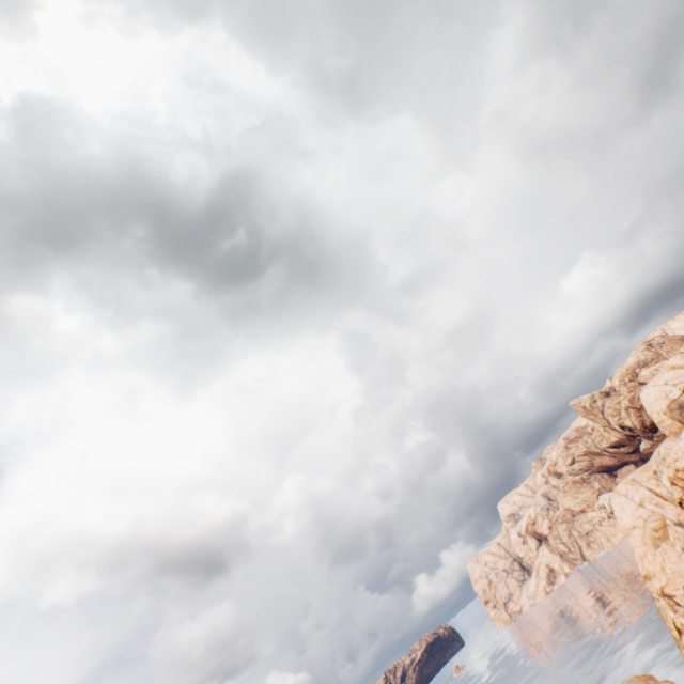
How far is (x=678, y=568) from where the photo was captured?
54625 millimetres

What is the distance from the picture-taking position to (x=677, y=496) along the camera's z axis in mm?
47156

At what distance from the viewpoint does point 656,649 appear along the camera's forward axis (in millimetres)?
57500

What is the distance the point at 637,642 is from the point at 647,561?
19189 millimetres

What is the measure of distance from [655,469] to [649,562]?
16679 millimetres

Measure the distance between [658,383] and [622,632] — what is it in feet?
174

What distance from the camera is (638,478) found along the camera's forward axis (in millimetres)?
59000

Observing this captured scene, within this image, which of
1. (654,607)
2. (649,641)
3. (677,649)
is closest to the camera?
(677,649)

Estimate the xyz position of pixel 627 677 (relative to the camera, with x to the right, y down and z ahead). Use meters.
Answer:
(47.52, 55.69, 56.84)

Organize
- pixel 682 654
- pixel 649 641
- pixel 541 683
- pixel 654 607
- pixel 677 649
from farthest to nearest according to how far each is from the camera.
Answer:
pixel 541 683
pixel 654 607
pixel 649 641
pixel 677 649
pixel 682 654

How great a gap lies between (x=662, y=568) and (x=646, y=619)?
23191mm

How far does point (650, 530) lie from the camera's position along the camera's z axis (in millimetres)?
57531

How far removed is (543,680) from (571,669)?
9963 mm

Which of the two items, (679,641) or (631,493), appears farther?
(631,493)

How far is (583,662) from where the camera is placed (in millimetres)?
72750

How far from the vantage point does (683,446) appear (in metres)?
43.2

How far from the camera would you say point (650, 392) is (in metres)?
65.2

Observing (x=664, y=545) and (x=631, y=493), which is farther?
(x=631, y=493)

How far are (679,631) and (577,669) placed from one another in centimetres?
3356

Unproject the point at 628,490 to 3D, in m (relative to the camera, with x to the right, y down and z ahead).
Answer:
(52.83, 27.25, 62.97)

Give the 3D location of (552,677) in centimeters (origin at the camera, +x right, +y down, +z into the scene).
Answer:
(4755, 7586, 7744)

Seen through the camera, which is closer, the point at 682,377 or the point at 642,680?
the point at 642,680

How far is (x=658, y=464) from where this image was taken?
55.8 m
